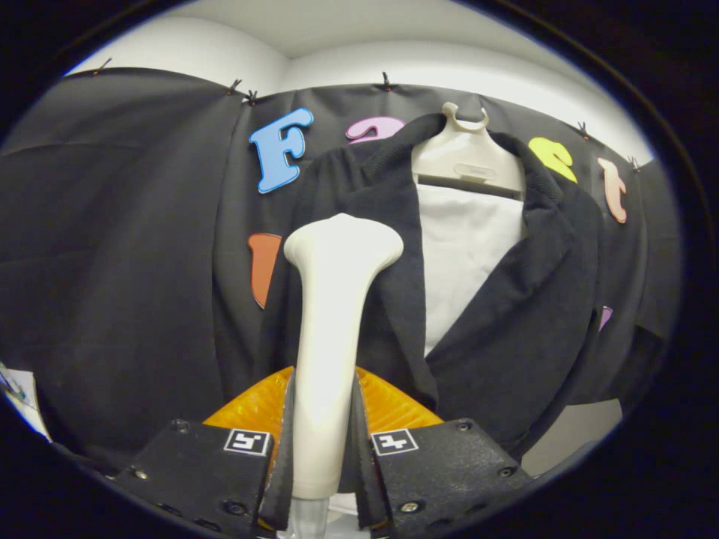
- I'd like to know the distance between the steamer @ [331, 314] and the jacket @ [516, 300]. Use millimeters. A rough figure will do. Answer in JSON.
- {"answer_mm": 163}
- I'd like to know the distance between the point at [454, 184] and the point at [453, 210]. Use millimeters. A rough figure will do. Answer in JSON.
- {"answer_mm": 43}
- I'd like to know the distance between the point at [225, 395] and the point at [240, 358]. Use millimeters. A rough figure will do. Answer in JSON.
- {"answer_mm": 289}
